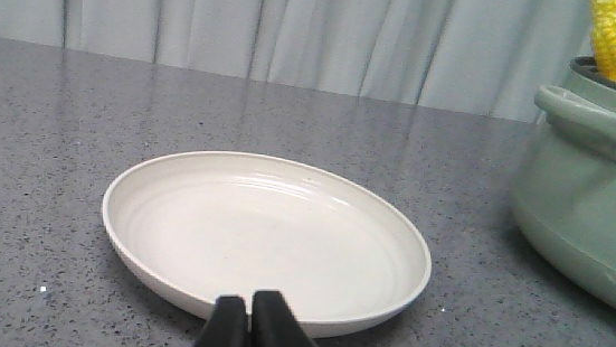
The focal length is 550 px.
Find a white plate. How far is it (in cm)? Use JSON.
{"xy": [258, 231], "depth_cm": 36.2}
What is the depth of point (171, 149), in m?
0.484
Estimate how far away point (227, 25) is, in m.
0.732
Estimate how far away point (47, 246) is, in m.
0.320
